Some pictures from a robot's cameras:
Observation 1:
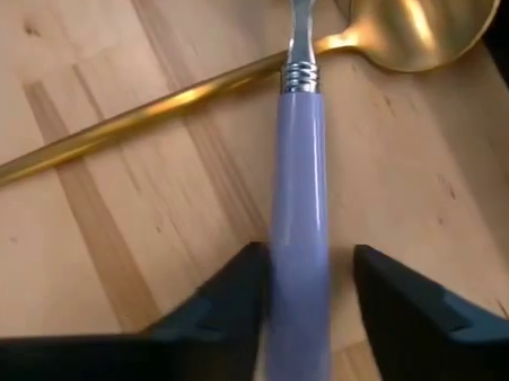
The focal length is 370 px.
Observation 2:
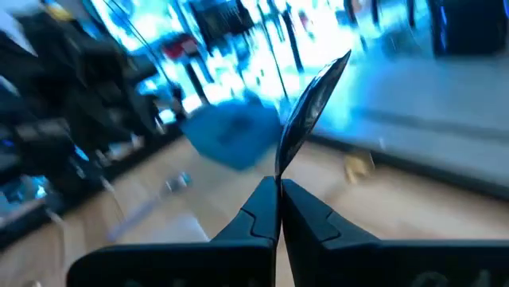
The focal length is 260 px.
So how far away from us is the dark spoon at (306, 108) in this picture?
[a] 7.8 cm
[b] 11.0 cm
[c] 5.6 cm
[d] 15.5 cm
b
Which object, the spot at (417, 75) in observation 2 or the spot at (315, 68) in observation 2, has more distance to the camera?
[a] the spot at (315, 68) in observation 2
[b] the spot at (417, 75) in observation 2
a
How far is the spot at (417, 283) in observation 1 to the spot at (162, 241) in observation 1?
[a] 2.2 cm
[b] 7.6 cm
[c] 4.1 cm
b
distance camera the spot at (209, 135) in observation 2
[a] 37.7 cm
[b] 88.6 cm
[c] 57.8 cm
c
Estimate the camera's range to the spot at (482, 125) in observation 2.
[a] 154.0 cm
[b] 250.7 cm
a
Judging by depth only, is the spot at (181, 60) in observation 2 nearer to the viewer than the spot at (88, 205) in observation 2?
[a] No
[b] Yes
a
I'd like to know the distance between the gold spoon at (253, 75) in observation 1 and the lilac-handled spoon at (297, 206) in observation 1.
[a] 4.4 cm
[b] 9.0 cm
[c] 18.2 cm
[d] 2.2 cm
a
